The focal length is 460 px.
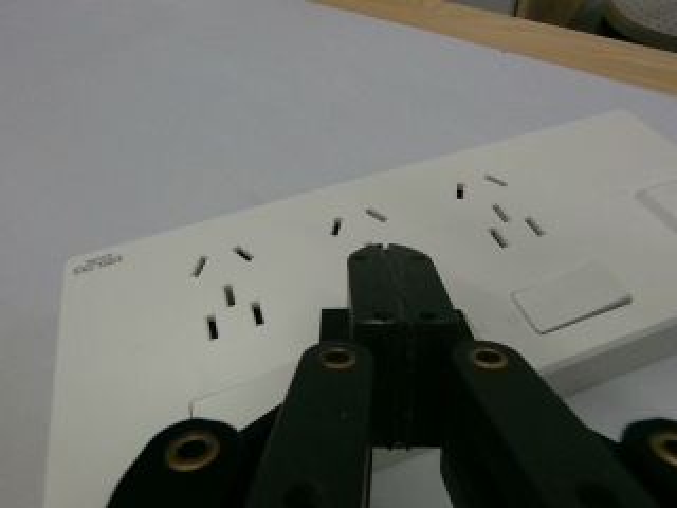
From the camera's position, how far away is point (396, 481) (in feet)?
0.361

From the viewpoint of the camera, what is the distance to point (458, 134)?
0.704ft

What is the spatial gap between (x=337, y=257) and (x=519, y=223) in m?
0.057

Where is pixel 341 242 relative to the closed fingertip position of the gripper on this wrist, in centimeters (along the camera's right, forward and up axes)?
(-1.0, 2.9, 1.0)

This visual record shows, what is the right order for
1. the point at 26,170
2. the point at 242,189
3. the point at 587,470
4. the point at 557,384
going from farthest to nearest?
1. the point at 26,170
2. the point at 242,189
3. the point at 557,384
4. the point at 587,470

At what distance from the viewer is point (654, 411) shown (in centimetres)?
12.5

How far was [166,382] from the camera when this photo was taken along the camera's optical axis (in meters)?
0.116

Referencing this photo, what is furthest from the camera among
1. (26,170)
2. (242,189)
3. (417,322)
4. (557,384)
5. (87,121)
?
(87,121)

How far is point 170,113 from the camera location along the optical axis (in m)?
0.246

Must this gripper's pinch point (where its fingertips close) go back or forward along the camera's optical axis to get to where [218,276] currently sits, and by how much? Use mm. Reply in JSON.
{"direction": "forward", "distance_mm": 24}

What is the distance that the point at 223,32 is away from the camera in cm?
30.7

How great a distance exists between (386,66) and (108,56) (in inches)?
7.11

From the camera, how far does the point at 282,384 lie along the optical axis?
0.112 metres

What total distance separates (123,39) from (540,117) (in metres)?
0.274

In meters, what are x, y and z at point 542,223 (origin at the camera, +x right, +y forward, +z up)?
(0.063, 0.140, 0.009)

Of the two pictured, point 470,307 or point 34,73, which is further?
point 34,73

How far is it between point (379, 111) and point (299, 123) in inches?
1.62

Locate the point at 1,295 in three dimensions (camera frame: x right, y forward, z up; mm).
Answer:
(-125, 171, -15)

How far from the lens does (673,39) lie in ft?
4.219

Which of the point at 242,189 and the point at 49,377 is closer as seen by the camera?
the point at 49,377

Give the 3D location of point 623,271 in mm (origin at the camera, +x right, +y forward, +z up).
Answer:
(80, 126, -5)

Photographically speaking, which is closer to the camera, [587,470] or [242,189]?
[587,470]

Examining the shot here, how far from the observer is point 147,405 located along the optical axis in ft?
0.369

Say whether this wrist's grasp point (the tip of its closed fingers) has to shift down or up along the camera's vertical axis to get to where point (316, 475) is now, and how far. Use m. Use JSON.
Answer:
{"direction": "down", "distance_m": 0.017}

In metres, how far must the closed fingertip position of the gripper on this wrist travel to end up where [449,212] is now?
0.047

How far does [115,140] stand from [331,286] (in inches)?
6.47

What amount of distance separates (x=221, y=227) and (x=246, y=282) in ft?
0.085
